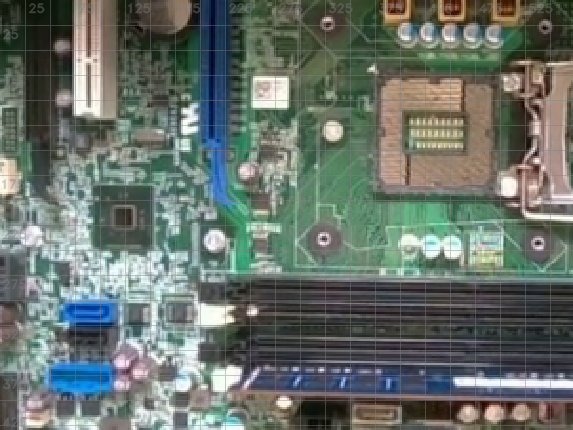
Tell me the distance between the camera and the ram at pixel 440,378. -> 0.230 m
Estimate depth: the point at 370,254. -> 0.249 m
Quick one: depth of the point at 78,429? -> 0.267 m
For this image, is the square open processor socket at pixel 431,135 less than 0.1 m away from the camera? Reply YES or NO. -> NO
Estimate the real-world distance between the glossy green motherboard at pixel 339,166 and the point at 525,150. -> 0.065 m
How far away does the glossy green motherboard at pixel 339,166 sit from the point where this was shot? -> 0.250 m
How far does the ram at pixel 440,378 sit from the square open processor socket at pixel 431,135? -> 0.083 m
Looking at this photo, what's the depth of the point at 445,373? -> 0.235 m
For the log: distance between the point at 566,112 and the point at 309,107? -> 0.089 m
